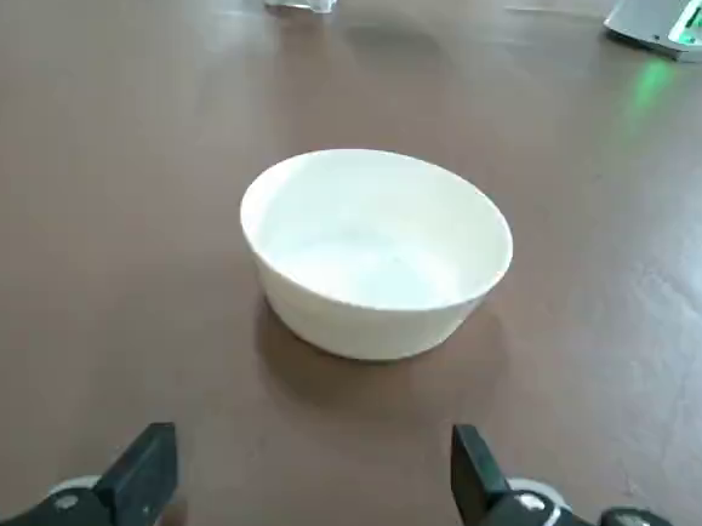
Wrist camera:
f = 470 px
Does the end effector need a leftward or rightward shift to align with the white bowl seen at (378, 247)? right
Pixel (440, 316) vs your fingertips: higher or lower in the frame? higher
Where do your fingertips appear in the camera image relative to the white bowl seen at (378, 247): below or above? below
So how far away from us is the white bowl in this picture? about 24.8 cm
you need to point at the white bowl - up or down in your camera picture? up
